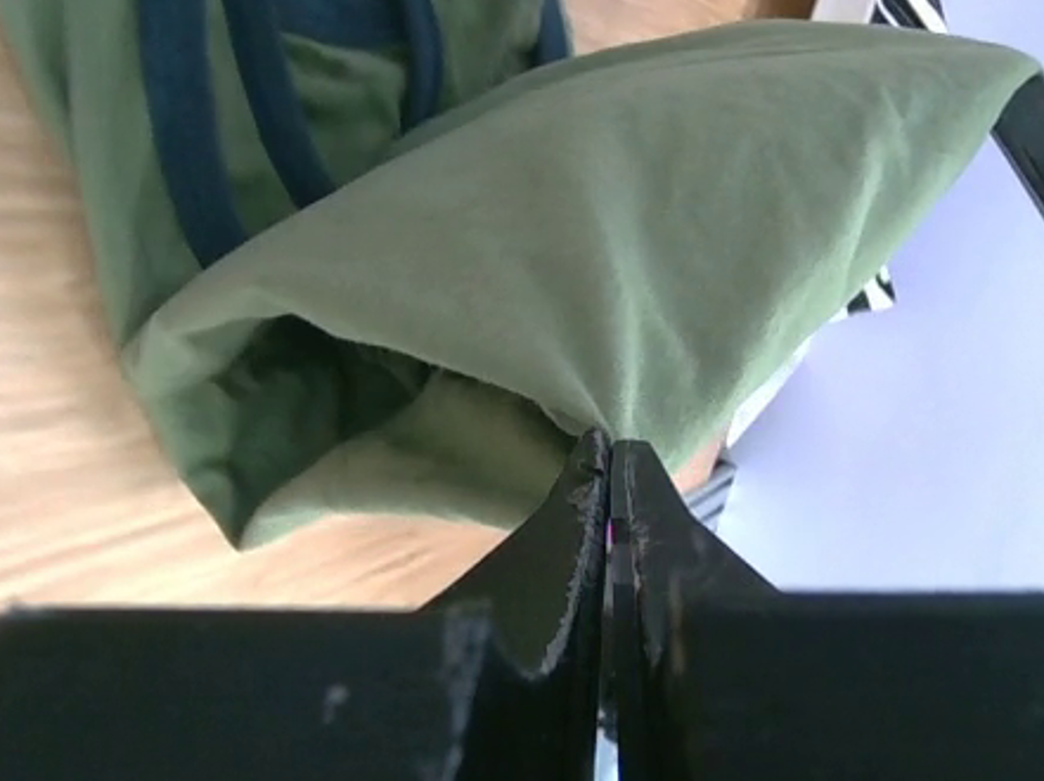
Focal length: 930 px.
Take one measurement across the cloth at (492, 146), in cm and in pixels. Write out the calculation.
Real size ≈ 23.3 cm
Edges: (67, 146), (976, 146)
Size in pixels = 976 - 67 = 909 px
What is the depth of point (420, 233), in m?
0.206
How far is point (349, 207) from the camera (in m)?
0.220
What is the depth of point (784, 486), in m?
0.891
